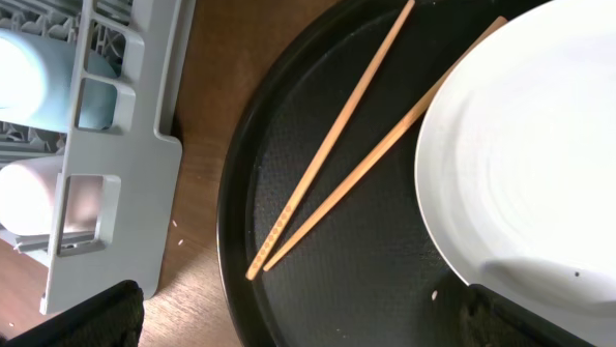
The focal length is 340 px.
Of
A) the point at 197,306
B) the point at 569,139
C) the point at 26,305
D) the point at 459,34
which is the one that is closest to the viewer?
the point at 569,139

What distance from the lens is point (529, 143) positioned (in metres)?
0.204

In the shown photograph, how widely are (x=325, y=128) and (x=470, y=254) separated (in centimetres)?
13.1

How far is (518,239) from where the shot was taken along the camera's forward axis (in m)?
0.206

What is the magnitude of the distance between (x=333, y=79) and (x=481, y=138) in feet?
0.364

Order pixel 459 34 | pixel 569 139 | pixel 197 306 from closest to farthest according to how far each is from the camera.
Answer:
1. pixel 569 139
2. pixel 459 34
3. pixel 197 306

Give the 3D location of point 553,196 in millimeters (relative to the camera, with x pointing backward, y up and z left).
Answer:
(-199, -13, -144)

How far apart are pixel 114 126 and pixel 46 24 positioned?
0.727ft

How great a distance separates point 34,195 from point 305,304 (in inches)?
8.64

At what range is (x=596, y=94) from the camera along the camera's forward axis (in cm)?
19.1

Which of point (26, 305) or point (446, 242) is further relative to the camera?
point (26, 305)

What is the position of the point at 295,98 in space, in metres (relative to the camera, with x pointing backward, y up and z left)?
(-0.269, 0.059, 0.010)

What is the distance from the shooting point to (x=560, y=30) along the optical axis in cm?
18.9

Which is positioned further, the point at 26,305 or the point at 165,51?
the point at 26,305

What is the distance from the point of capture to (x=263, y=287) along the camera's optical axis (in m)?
0.279

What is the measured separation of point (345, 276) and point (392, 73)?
151 mm

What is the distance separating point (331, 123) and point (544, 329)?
203 millimetres

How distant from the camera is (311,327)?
26.2 cm

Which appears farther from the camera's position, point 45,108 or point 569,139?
point 45,108

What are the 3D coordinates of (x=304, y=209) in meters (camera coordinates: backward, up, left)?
(-0.264, -0.028, 0.002)

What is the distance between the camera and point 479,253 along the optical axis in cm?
21.3

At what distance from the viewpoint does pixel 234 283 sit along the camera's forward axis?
275 mm

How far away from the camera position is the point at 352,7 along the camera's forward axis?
9.18 inches
